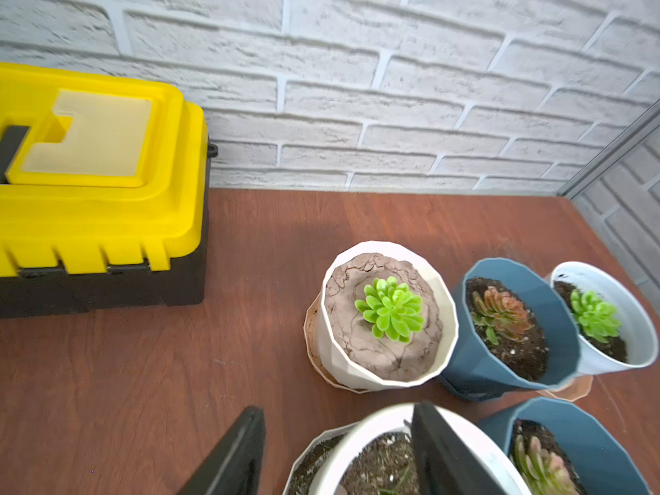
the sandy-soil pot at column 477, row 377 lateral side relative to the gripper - right
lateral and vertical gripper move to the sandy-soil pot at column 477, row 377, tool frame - 14.5 cm right; 15.3 cm down
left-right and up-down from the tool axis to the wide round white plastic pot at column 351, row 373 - 0.9 cm right; 10.9 cm down
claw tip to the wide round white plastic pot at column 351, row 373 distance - 15.6 cm
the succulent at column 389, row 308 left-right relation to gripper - right
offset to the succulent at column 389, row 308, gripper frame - 4.6 cm right; 7.2 cm down; 15.1 cm forward
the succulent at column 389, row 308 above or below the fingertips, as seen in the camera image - above
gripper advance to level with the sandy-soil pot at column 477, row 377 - 14.6 cm
